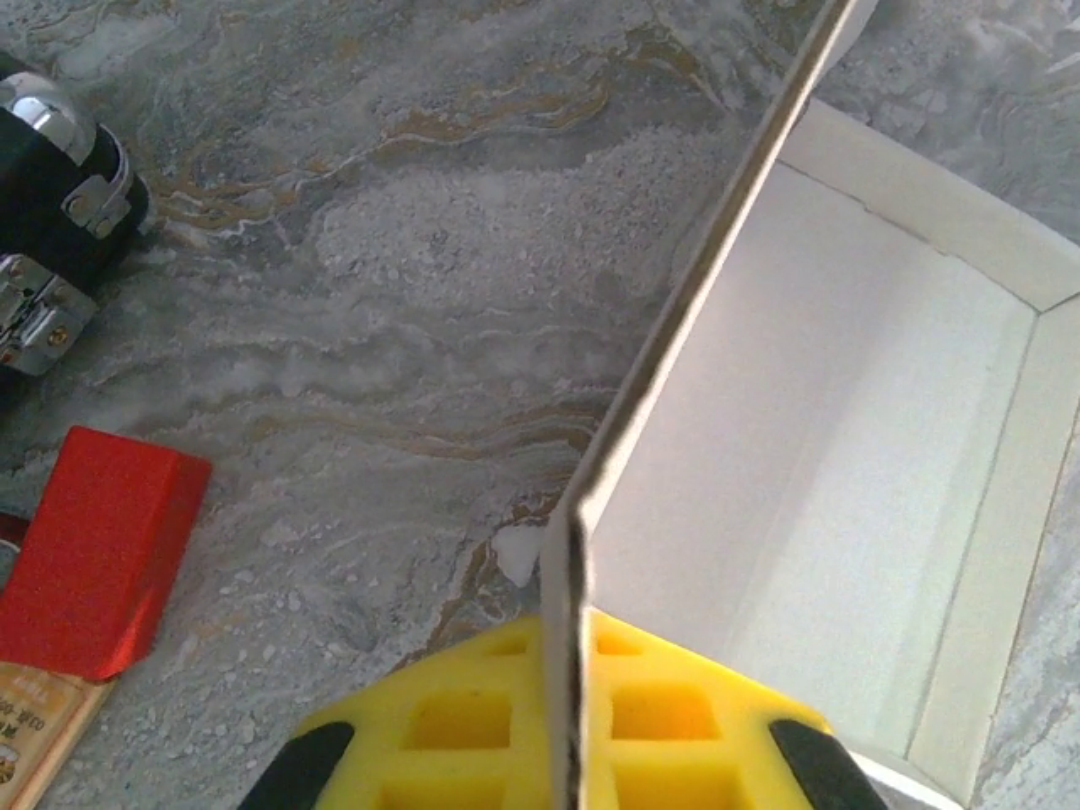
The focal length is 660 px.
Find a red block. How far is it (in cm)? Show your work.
Pixel: (85, 594)
Endpoints: (58, 670), (137, 440)
Span in pixels = sqrt((137 - 58)**2 + (670 - 440)**2) = 243 px
True span ~ 5.9 cm
Distance from the camera = focal length * true span / span in pixels = 660 * 5.9 / 243 = 16.0 cm
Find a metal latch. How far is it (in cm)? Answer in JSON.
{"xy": [46, 313], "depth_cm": 17.5}
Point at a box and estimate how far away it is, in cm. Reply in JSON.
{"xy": [807, 498], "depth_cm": 23.1}
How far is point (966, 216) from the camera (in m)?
0.25
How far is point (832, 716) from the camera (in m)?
0.22
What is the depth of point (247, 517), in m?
0.20
